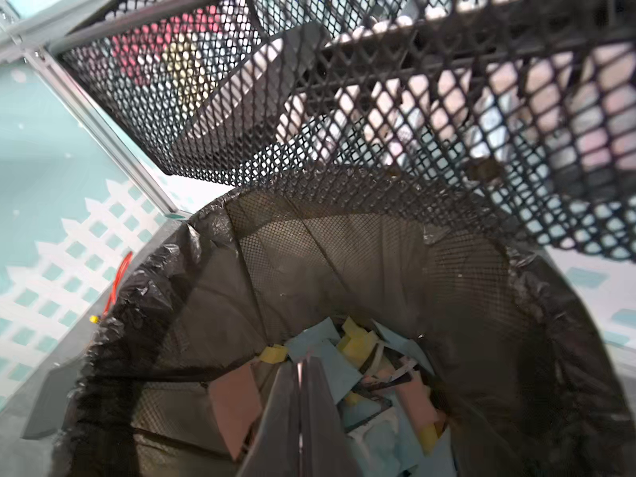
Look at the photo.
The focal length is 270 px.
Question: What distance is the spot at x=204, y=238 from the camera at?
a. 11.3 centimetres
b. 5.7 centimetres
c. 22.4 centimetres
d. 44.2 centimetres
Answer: c. 22.4 centimetres

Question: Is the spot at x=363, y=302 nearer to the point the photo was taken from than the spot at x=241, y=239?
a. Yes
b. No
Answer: b. No

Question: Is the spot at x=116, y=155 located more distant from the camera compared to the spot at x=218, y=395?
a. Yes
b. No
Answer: a. Yes

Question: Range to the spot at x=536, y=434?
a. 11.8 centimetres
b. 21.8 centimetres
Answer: a. 11.8 centimetres

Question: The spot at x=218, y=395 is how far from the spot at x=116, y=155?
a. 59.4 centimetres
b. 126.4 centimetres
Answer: a. 59.4 centimetres

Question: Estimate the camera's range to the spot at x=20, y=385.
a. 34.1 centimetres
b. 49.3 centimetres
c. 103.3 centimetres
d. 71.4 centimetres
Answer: b. 49.3 centimetres

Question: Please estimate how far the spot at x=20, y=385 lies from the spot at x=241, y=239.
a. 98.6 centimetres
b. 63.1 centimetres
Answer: b. 63.1 centimetres

